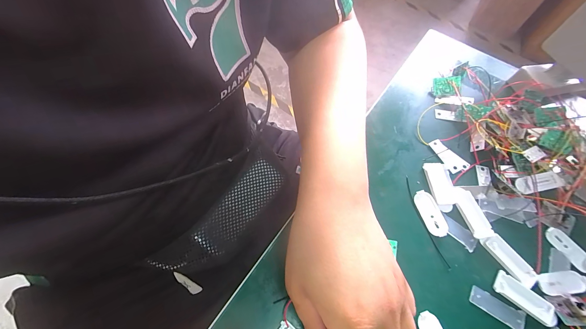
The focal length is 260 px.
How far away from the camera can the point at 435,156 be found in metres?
0.326

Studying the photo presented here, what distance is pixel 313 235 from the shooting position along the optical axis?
188mm

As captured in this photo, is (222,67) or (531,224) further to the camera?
(531,224)

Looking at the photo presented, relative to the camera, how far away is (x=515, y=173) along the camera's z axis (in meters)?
0.315

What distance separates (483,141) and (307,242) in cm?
27.3

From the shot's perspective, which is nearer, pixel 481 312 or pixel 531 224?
pixel 481 312

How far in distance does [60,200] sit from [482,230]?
38.0cm

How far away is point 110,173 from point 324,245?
17.7 cm

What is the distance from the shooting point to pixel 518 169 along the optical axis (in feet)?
1.039

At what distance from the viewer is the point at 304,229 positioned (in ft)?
0.643

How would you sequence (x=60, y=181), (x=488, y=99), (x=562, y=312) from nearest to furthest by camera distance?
1. (x=60, y=181)
2. (x=562, y=312)
3. (x=488, y=99)

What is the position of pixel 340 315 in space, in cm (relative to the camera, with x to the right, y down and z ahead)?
(3.0, 9.5, 16.5)

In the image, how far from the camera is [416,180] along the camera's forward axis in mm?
306

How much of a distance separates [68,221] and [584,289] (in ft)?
1.548

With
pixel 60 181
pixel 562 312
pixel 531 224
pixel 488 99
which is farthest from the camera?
pixel 488 99

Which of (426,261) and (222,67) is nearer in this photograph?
(222,67)

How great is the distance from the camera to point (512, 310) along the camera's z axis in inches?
9.70

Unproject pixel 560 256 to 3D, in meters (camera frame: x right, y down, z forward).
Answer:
(0.280, 0.096, 0.276)

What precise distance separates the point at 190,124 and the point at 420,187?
0.254 meters

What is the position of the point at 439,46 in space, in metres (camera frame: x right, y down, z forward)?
(0.239, -0.193, 0.430)

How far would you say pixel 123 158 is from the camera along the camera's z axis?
0.694 ft

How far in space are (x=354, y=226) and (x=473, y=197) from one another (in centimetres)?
18.9

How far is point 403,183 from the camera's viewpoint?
0.304 meters
